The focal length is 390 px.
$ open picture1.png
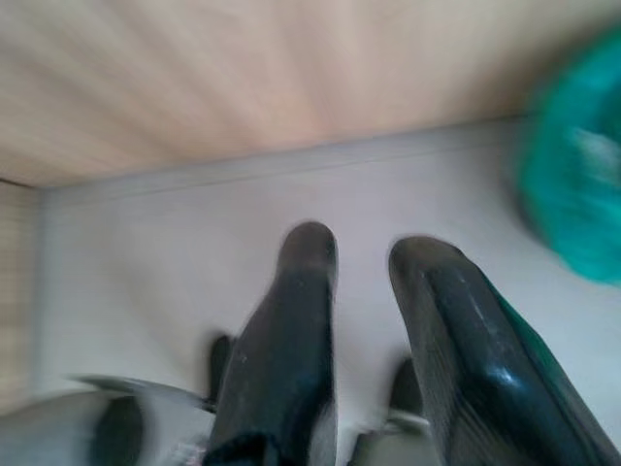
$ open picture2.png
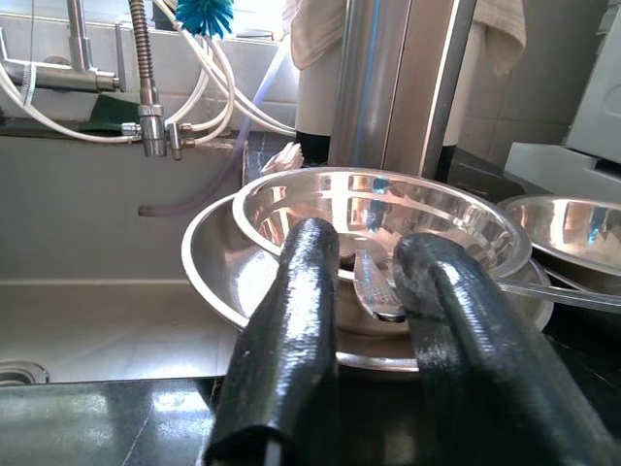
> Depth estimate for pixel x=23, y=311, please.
About 516 millimeters
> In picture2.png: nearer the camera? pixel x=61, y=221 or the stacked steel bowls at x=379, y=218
The stacked steel bowls at x=379, y=218
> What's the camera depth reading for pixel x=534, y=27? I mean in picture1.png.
About 398 millimeters
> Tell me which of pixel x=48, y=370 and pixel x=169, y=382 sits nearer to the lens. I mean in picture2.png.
Pixel x=169, y=382
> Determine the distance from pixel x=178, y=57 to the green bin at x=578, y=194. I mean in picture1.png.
About 412 millimeters
